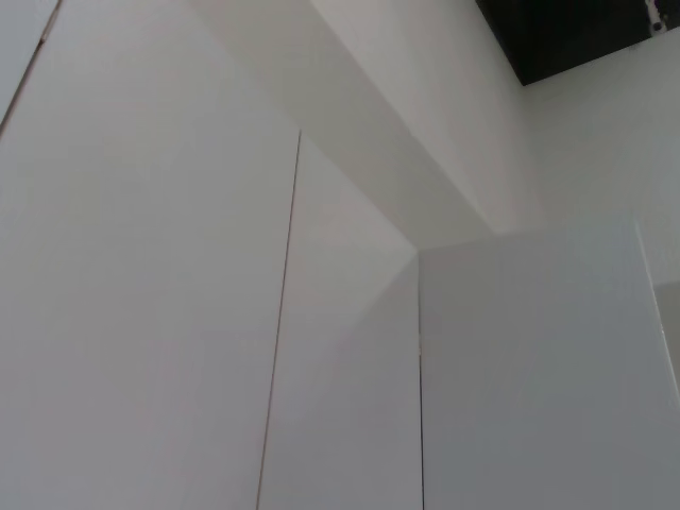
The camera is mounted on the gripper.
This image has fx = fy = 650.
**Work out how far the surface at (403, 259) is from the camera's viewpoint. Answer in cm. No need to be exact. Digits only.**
118

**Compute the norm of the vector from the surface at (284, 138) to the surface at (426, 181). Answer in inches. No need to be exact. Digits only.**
24

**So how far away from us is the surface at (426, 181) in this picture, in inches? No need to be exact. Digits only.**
58

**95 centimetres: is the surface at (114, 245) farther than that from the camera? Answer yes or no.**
No

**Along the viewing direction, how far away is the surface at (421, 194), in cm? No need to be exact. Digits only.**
142

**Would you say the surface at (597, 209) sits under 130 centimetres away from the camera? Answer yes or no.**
No

